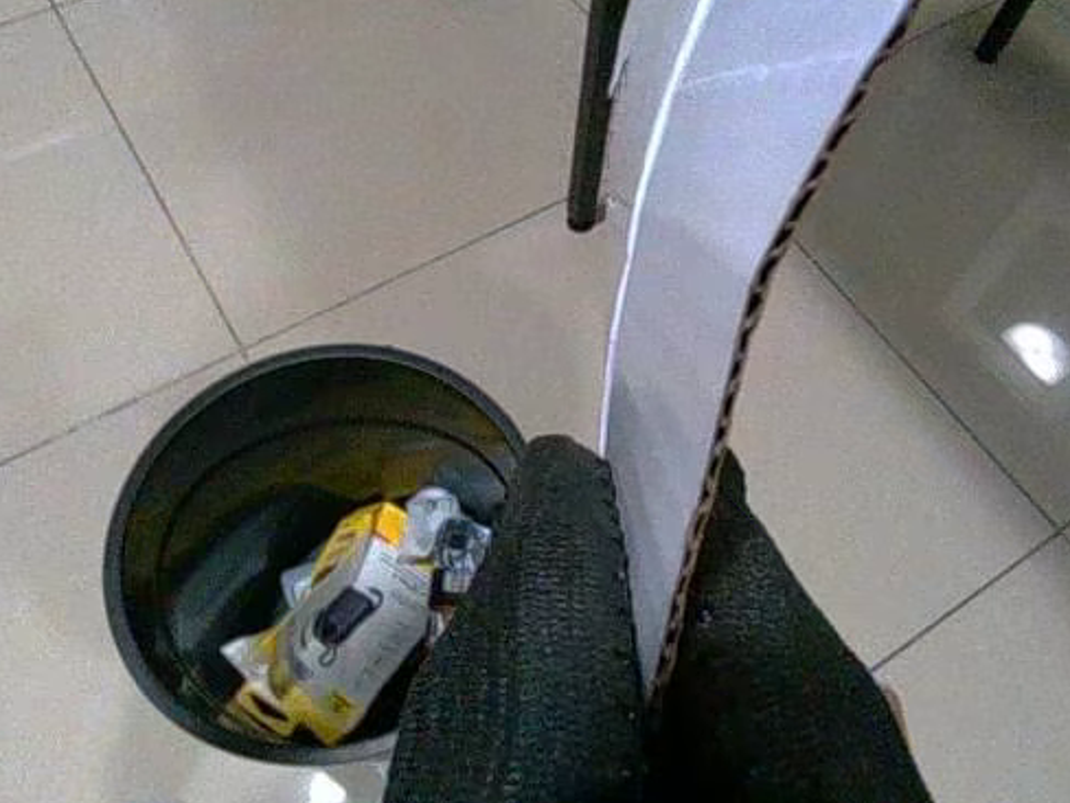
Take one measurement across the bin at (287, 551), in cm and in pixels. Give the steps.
Physical span ≈ 23.6 cm
Opposite edges: (202, 737), (380, 348)
Span in the image = √((380 − 202)² + (737 − 348)²) = 428 px
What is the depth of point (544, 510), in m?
0.072
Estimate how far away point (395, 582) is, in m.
0.616
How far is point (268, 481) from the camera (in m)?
0.611
